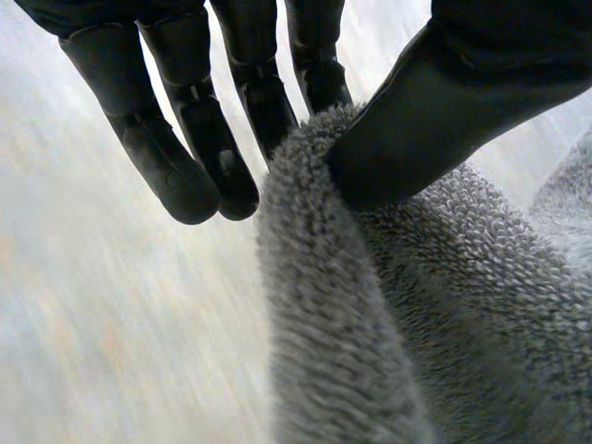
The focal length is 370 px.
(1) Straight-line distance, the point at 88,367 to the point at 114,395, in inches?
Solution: 1.9
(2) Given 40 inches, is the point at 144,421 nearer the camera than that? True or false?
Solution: True
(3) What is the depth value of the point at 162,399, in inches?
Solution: 18.9
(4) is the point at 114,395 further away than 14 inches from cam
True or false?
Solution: True
